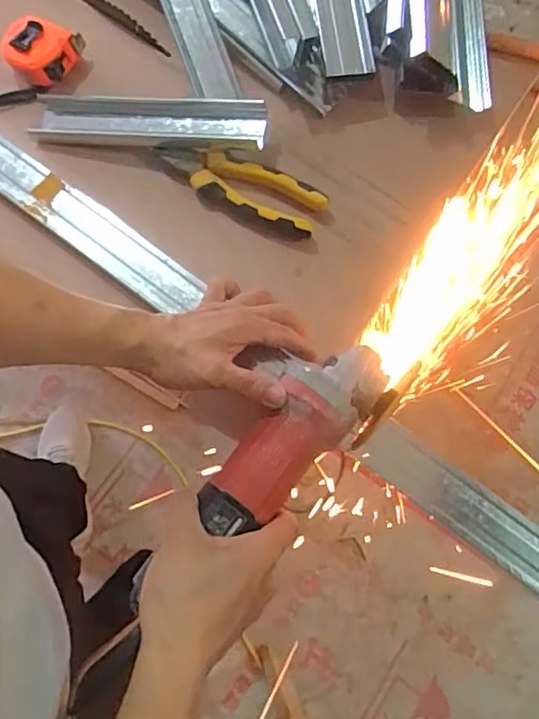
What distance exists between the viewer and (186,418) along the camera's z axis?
4.238 ft

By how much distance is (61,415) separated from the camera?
128.8 cm

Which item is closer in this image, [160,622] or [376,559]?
[160,622]

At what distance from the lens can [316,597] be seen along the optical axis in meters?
1.215

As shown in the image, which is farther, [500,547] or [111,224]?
[111,224]

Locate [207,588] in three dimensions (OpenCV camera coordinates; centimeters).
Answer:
(-3.9, 14.6, 39.2)

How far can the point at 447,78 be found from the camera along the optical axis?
55.3 cm

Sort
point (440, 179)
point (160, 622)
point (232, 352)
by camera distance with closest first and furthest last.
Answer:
point (160, 622)
point (232, 352)
point (440, 179)

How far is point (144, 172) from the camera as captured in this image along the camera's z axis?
0.601 m

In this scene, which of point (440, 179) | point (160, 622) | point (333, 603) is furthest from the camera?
point (333, 603)

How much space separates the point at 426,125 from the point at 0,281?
44.9cm

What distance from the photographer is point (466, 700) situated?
1.156 m

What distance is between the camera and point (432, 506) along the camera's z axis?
0.514 meters

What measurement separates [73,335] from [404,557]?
3.250ft

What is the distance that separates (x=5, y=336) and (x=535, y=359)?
1173 mm

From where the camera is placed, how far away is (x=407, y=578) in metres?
1.208

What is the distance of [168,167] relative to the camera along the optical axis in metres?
0.590

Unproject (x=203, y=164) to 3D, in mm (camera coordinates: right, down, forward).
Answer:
(-68, -199, 579)

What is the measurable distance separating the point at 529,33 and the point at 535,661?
111.6cm

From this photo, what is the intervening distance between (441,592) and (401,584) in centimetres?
7.8

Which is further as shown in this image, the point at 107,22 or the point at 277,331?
the point at 107,22

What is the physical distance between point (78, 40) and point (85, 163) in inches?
5.11

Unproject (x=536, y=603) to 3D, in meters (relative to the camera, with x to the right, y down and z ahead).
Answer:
(0.537, 0.487, 1.194)
